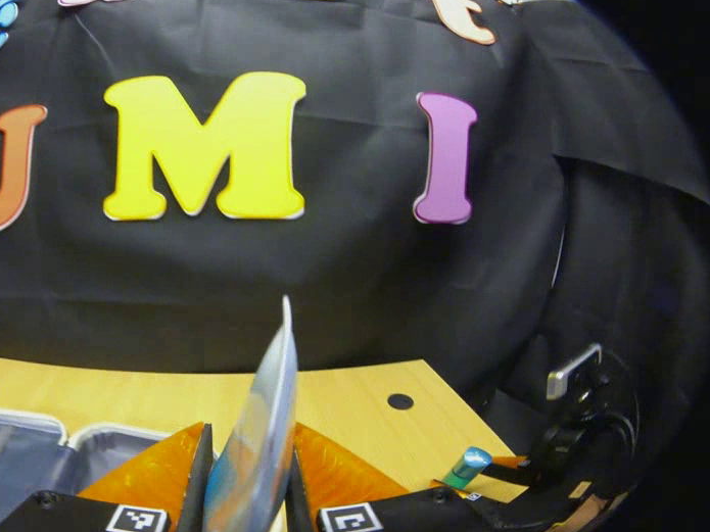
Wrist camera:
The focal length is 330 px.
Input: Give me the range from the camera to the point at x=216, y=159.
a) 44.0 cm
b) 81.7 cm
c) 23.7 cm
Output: a) 44.0 cm
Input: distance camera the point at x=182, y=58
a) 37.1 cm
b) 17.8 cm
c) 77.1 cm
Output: a) 37.1 cm
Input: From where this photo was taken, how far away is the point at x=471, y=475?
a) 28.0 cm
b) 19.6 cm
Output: a) 28.0 cm
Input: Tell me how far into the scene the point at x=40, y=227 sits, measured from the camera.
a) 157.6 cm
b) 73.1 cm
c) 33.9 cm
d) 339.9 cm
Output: c) 33.9 cm
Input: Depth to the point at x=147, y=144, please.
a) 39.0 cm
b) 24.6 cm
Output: a) 39.0 cm
